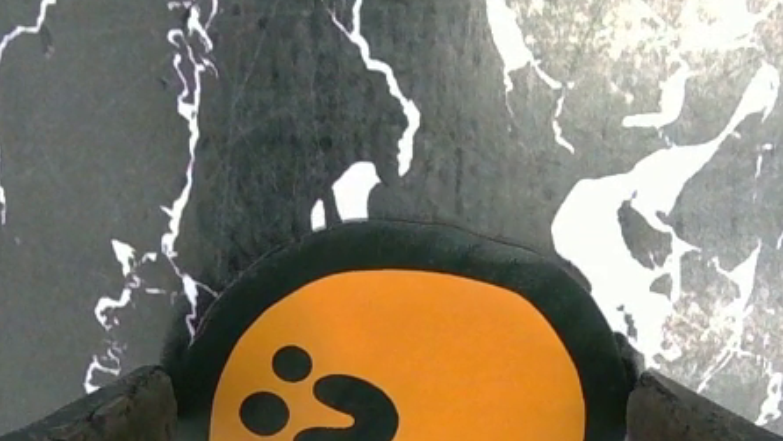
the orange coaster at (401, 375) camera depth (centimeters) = 15
